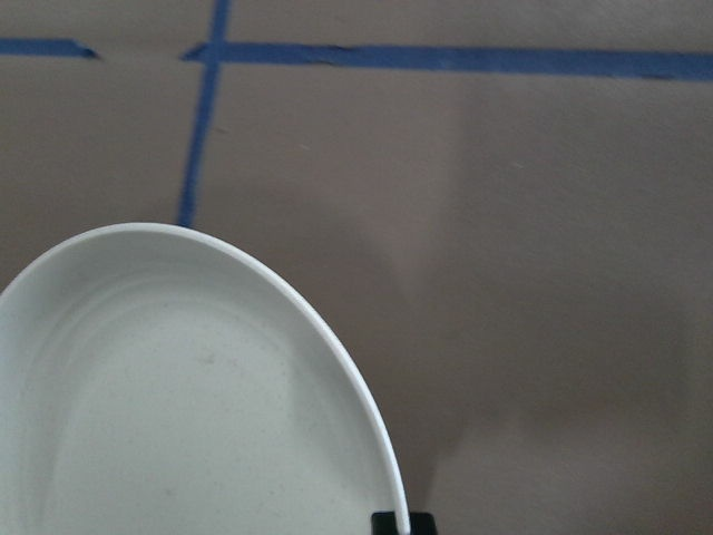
Am I right that the spot at column 692, row 464 is closer to the camera than the spot at column 299, row 201, or not? Reply YES or NO.
Answer:
YES
Quick one: the spot at column 85, row 191 or the spot at column 399, row 138, which is farther out from the camera?
Answer:
The spot at column 85, row 191 sits farther back.
Order the spot at column 374, row 61 and the spot at column 296, row 485 by distance to the camera: which is closest?
Answer:
The nearer one is the spot at column 296, row 485.
